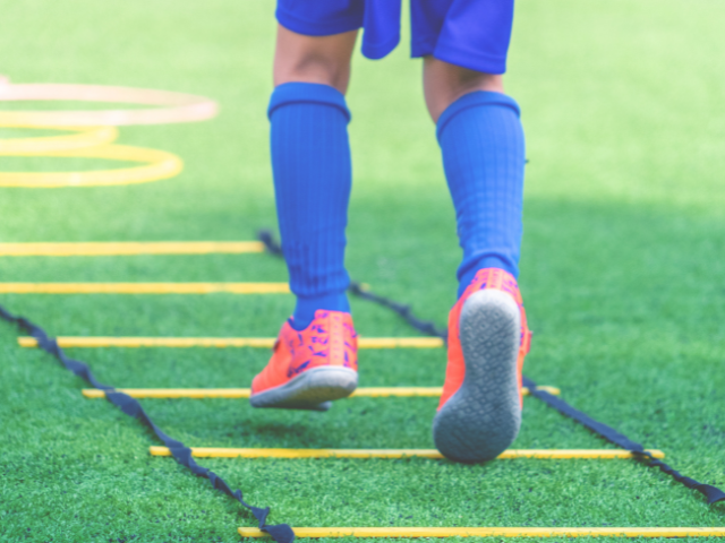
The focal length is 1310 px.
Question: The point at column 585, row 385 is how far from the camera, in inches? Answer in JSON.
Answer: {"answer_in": 64.5}

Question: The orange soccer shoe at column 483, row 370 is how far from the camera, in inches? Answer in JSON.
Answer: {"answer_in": 48.3}

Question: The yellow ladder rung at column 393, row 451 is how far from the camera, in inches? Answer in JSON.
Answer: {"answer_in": 53.8}

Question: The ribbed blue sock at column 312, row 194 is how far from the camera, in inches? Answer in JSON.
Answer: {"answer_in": 53.4}

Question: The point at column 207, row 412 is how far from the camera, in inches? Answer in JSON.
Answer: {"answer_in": 59.3}

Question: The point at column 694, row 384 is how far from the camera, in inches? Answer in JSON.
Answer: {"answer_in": 64.4}

